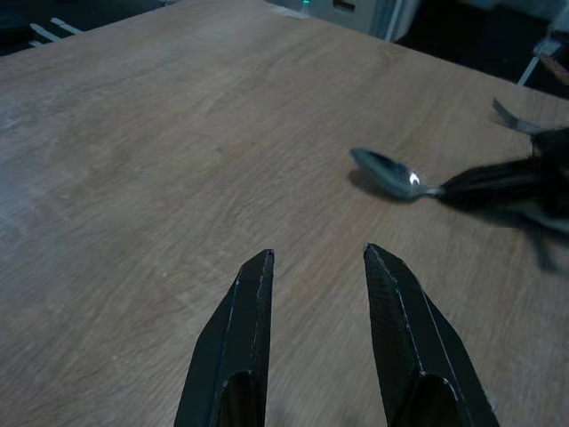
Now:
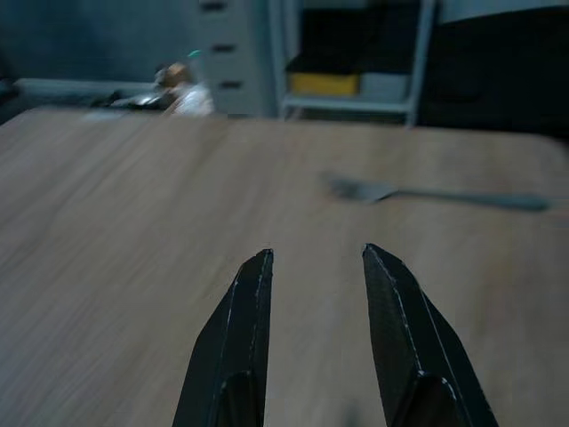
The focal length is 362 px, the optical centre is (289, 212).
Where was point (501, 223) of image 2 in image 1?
out of view
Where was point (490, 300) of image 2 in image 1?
out of view
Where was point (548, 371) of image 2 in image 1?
out of view
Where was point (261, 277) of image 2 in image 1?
on the gripper
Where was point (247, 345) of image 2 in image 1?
on the gripper
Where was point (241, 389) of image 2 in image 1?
on the gripper
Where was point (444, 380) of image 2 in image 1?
on the gripper
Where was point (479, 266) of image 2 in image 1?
out of view
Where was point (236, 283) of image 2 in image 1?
on the gripper
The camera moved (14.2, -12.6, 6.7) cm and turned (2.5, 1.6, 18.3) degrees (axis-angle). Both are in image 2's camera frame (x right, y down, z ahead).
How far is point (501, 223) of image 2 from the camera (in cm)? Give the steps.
Same point in image 1: out of view, so can't triangulate
Estimated depth ~ 25.7 cm
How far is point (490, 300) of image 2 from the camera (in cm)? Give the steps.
Same point in image 1: out of view, so can't triangulate
Estimated depth ~ 21.6 cm
